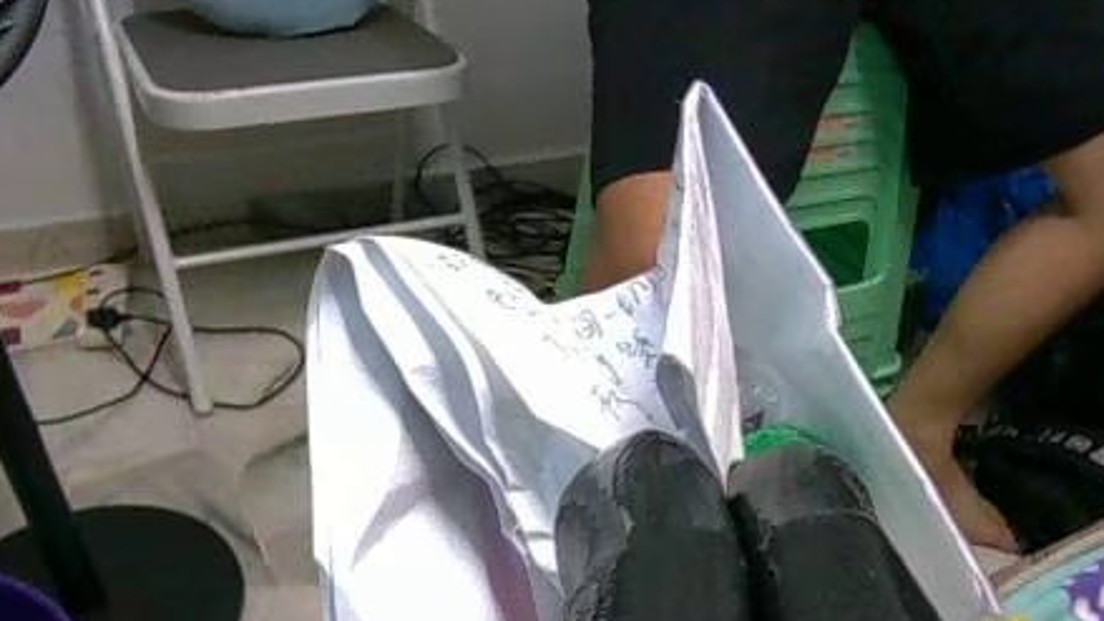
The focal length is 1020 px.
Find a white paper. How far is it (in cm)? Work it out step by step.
Location: (466, 395)
Edge pixels: (316, 532), (847, 352)
Span in the image = √((847 - 316)² + (532 - 352)²) = 561 px
Real span ≈ 6.6 cm
Depth = focal length × real span / span in the image = 1020 × 6.6 / 561 = 12.0 cm
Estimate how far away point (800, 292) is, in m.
0.126
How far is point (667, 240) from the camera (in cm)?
12.8
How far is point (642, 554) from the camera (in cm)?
7.2
